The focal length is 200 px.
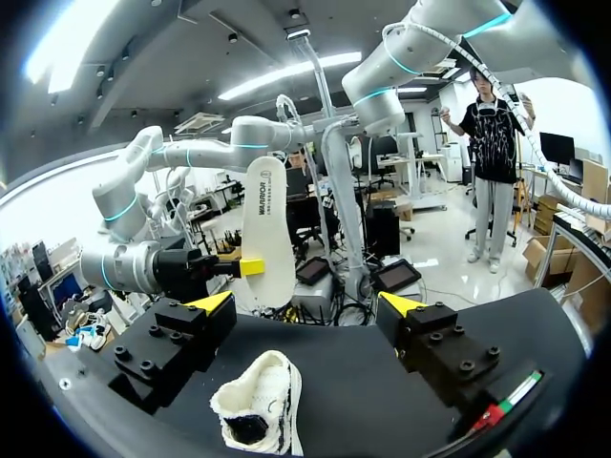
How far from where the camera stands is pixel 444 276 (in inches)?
55.56

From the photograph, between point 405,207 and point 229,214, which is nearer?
point 405,207

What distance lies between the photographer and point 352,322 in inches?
43.74

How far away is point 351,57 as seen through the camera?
2250mm

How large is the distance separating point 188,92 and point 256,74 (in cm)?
161.9

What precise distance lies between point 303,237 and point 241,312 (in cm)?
121.5

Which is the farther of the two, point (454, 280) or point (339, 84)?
point (339, 84)

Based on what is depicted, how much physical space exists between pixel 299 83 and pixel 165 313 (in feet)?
17.108

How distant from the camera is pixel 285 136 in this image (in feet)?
2.411

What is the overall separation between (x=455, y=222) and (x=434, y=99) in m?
4.131

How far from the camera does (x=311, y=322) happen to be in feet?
3.861

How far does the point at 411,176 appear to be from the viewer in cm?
326.6

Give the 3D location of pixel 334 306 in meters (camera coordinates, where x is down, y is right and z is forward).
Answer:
(0.541, 0.176, 1.226)

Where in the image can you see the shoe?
[259, 405]

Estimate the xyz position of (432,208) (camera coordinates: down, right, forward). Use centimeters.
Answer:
(-25.0, 207.4, 287.6)

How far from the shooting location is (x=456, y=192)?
3.352 m

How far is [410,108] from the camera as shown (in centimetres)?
470.1
